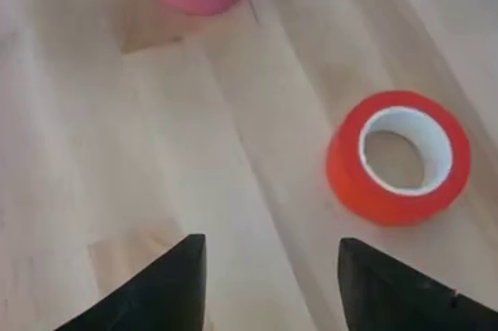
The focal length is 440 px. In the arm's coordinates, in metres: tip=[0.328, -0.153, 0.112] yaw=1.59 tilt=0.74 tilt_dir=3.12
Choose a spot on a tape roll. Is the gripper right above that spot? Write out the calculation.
Tape roll: pixel (397, 112)
Where the gripper would land: (247, 303)
Error right in the image ~ 0.070 m
Error up in the image ~ 0.084 m
Image right, in the arm's axes = (cos(yaw), sin(yaw)) = (cos(1.59), sin(1.59)) = (-0.019, 1.000)
Image up, in the arm's axes = (-sin(yaw), cos(yaw)) = (-1.000, -0.019)
Move = error right * image right + error up * image up = 0.070 * (-0.019, 1.000) + 0.084 * (-1.000, -0.019) = (-0.085, 0.068) m
Goal = tip + move = (0.328, -0.153) + (-0.085, 0.068) = (0.243, -0.085) m
Distance to move = sqrt((-0.085)**2 + 0.068**2) = 0.109 m
Lined up (within 0.02 m)? 0.109 >= 0.02, so no
